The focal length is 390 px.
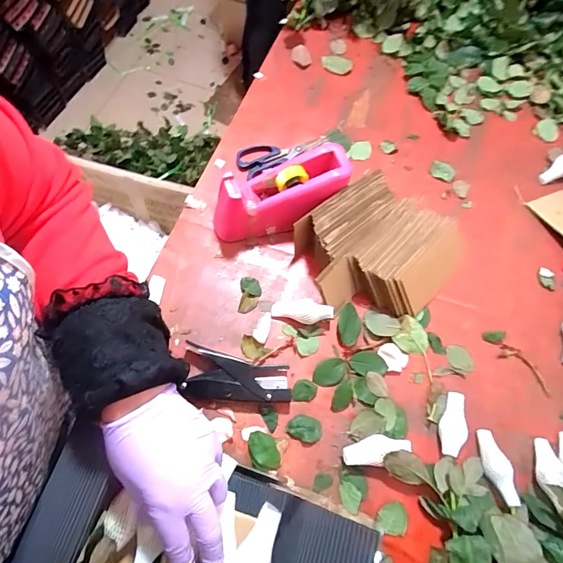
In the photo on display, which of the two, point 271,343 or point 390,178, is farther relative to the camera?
point 390,178

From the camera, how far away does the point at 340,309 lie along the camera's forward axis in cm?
57.2

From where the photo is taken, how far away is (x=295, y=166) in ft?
1.82

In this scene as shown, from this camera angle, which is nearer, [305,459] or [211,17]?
[305,459]

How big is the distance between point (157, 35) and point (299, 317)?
1962 millimetres

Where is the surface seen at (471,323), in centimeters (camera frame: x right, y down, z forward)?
(27.1, 6.0, 59.8)

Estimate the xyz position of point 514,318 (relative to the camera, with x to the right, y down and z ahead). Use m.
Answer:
(0.335, 0.053, 0.608)

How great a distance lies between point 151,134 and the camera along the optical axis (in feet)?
5.27

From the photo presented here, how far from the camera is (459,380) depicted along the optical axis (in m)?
0.56

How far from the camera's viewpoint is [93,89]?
1.73 metres

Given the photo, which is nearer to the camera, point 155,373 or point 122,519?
point 155,373

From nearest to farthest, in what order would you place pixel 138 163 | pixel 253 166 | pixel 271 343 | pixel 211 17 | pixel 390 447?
pixel 390 447 < pixel 271 343 < pixel 253 166 < pixel 138 163 < pixel 211 17

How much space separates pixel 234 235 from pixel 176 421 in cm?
34.0

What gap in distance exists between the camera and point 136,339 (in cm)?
29.9

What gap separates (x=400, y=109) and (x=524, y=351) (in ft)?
1.50

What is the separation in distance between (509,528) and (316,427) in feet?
0.74

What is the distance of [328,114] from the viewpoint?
740mm

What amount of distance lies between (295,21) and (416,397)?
0.77 m

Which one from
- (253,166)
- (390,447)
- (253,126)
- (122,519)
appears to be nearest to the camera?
(122,519)

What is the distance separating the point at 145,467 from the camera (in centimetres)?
28.6

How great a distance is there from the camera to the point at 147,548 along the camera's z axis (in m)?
0.33

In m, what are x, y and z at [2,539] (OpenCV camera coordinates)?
(-0.210, 0.194, 0.283)

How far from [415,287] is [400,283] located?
0.03 metres
